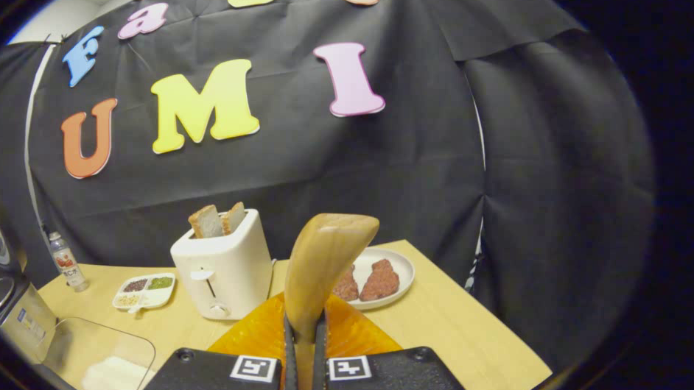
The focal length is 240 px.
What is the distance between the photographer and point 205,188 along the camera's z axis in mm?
585

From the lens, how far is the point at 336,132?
646 mm

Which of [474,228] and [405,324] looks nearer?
[405,324]

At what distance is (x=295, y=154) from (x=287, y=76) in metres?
0.282

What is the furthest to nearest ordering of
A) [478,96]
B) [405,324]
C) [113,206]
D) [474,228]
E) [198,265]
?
[474,228] > [478,96] > [113,206] > [405,324] > [198,265]

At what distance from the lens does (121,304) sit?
264 mm

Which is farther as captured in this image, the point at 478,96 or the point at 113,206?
the point at 478,96

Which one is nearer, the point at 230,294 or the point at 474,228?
the point at 230,294

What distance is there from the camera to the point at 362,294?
1.190 ft

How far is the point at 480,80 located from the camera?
63.3 cm

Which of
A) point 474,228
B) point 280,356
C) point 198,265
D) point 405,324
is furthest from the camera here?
point 474,228

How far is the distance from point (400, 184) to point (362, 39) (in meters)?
0.560

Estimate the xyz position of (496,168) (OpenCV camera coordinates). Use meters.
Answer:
(0.526, -0.106, 0.699)

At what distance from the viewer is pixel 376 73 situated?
0.647m

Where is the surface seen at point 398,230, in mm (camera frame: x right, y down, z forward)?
(169, 129, 749)

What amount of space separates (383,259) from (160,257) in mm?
676

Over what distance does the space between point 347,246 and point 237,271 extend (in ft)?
0.918

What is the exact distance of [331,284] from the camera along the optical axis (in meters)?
0.089

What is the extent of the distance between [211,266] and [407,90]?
2.469 feet

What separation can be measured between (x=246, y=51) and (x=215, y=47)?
112 mm

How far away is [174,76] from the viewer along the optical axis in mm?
514

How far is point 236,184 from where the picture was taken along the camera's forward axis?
1.995 ft

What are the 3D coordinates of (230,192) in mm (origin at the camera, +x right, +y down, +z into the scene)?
(-323, -10, 606)
